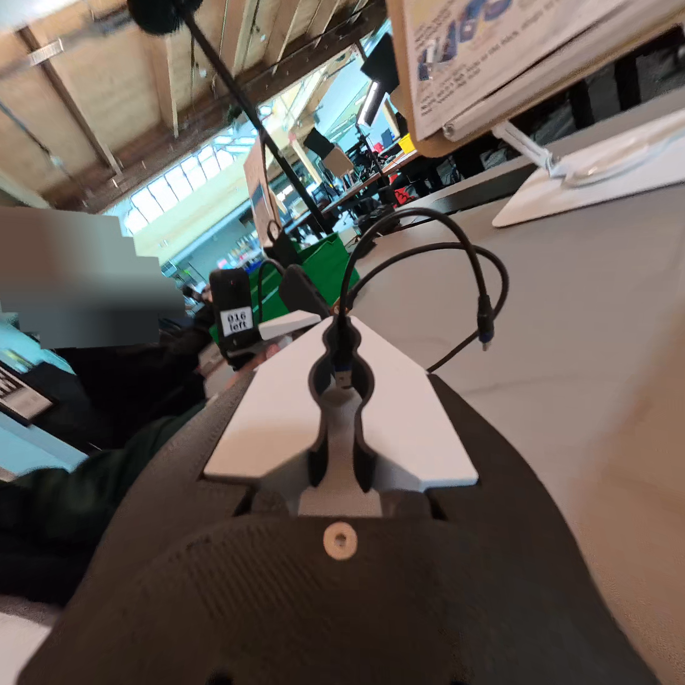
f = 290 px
Depth of the surface at (112, 23) from the viewer, in meters?
2.560
Please compare the grey table located at (556, 333) and the surface at (682, 635) and say which is nearer to the camera.
surface at (682, 635)
How far does the camera sit from the surface at (515, 277), in meters?
0.297
